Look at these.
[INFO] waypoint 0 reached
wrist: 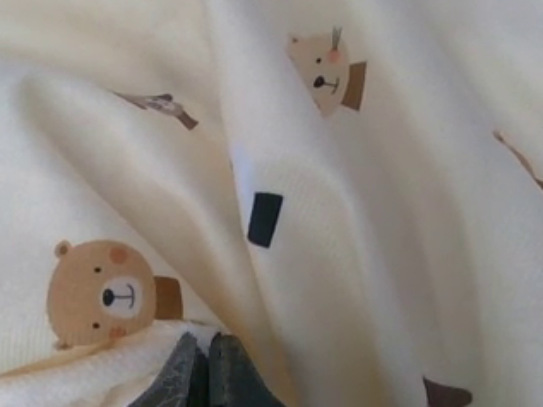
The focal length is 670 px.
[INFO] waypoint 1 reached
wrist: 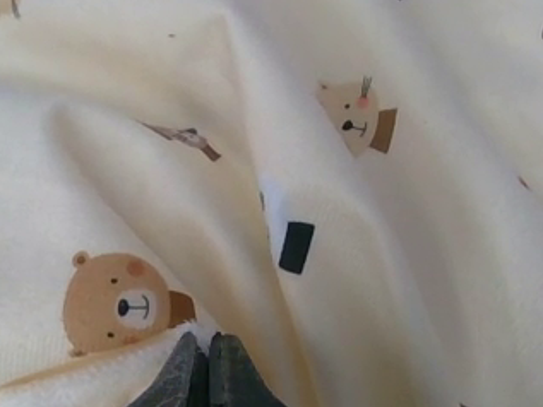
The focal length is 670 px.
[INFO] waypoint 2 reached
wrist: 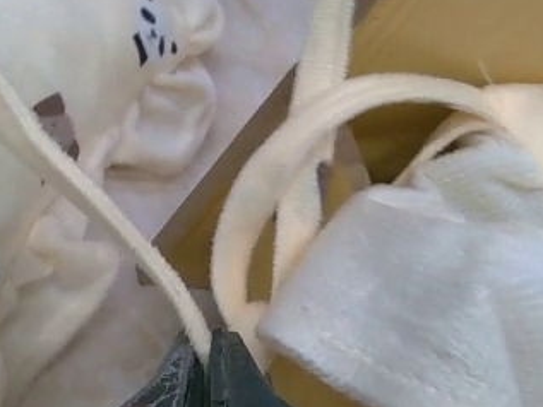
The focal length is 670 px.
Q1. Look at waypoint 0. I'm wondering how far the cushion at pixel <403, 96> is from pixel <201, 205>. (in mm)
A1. ~60 mm

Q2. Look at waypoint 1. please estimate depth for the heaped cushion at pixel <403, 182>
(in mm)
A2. ~174 mm

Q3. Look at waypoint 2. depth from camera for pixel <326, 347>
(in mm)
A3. ~130 mm

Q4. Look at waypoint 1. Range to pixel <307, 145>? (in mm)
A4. ~156 mm

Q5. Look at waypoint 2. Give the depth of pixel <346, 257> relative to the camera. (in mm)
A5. ~140 mm

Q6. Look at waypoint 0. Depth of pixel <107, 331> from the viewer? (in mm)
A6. ~140 mm

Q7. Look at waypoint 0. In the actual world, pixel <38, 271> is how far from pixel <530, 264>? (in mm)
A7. ~110 mm

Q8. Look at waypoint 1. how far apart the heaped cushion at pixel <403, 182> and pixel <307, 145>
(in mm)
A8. ~32 mm

